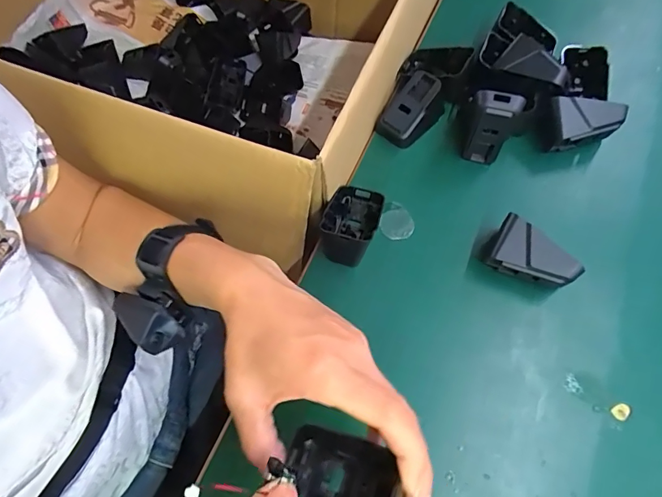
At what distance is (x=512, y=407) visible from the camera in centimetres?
31.8

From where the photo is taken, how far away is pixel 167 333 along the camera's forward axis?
304 millimetres

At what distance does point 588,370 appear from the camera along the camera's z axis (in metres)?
0.329

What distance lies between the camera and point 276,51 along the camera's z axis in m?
0.604

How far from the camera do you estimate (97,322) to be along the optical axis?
1.254ft

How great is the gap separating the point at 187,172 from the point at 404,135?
19.9 cm

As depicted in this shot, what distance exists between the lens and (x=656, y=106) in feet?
1.433

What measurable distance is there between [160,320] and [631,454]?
343mm

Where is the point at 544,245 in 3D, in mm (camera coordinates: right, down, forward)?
(160, -2, 326)

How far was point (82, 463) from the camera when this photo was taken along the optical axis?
14.20 inches

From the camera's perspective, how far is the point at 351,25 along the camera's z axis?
62.4 cm

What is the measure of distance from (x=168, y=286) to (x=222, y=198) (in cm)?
8.9

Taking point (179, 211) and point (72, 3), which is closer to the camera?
point (179, 211)

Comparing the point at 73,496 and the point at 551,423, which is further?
the point at 73,496

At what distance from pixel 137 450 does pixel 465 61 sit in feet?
1.557

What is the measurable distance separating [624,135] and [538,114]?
3.72 inches

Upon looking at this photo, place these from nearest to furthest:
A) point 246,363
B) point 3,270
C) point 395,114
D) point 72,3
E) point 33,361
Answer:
point 246,363 < point 3,270 < point 33,361 < point 395,114 < point 72,3

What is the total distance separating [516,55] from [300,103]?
1.021 feet

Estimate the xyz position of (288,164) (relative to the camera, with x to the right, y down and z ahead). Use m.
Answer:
(-0.032, -0.063, 0.327)

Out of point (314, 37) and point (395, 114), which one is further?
point (314, 37)

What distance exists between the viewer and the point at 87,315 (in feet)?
1.254

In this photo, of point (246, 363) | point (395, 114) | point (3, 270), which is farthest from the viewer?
point (395, 114)

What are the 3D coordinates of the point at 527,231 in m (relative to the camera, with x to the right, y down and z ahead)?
(0.149, -0.013, 0.330)
